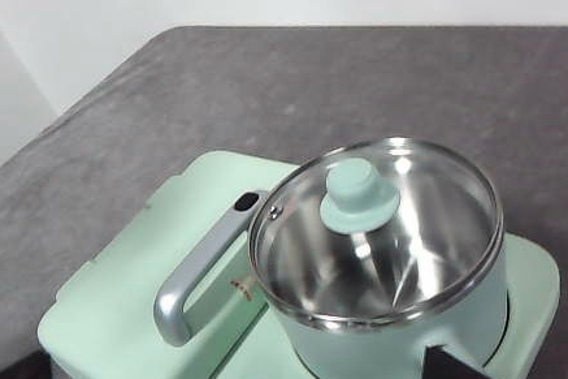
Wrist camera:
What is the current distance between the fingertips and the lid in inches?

9.6

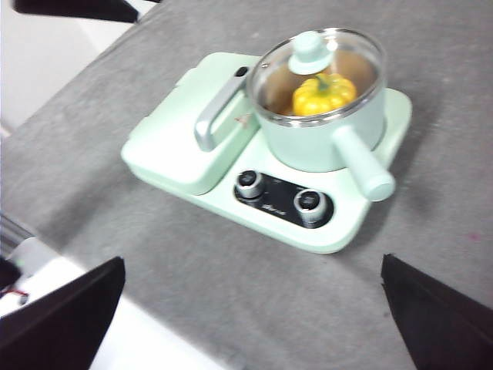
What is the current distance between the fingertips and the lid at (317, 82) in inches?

14.2

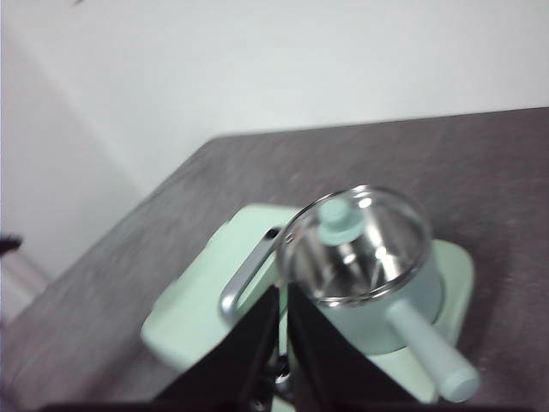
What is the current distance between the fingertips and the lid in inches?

11.8

